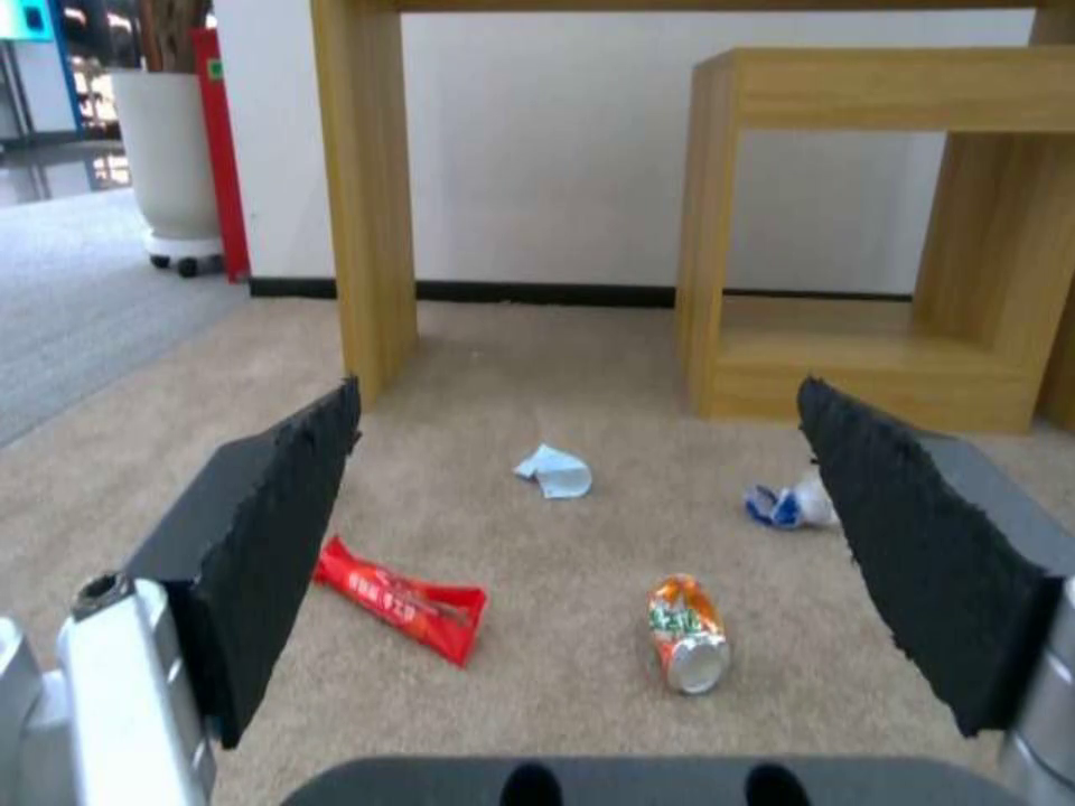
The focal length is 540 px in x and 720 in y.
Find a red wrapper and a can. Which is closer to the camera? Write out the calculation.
Red wrapper: at (401, 594), depth ≈ 59.7 cm
Can: at (685, 635), depth ≈ 53.8 cm
Comparison: 53.8 < 59.7
Answer: can
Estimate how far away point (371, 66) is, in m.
1.011
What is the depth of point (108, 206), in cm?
301.6
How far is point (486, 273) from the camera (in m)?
1.565
